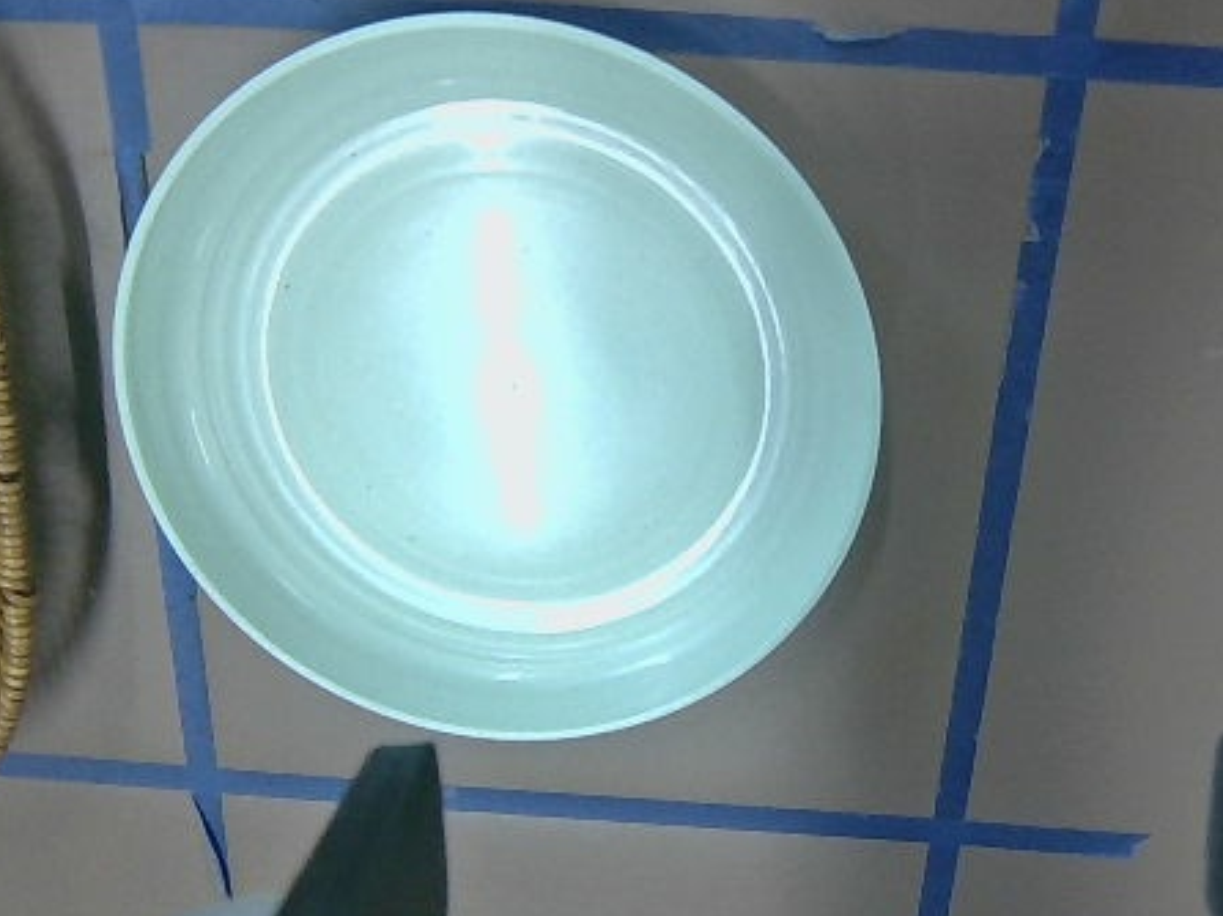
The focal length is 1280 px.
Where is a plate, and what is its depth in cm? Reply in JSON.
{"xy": [500, 368], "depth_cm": 34.6}
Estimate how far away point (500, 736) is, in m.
0.365
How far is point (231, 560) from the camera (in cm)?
35.4
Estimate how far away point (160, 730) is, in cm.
40.4
